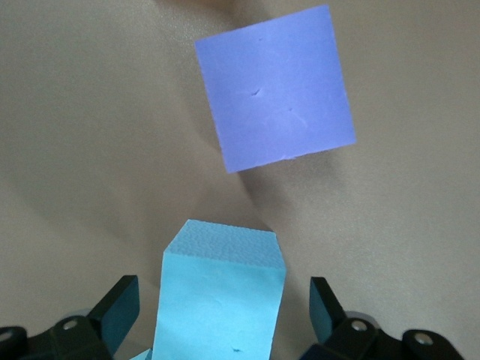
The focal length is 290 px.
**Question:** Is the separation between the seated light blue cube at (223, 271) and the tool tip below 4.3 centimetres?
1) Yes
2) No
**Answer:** 1

